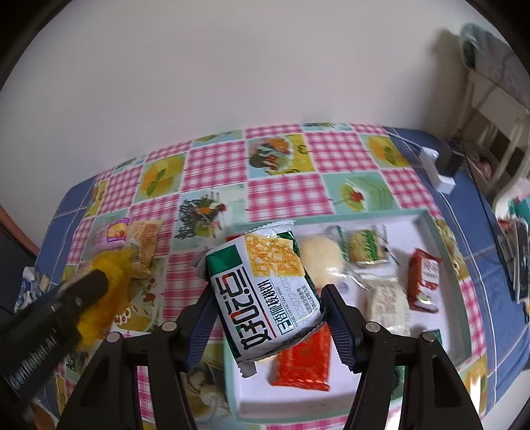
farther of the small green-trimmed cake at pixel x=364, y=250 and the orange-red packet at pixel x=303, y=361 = small green-trimmed cake
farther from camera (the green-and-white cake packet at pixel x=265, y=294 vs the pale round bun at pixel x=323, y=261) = pale round bun
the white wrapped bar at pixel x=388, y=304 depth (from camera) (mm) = 187
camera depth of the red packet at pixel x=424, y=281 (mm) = 188
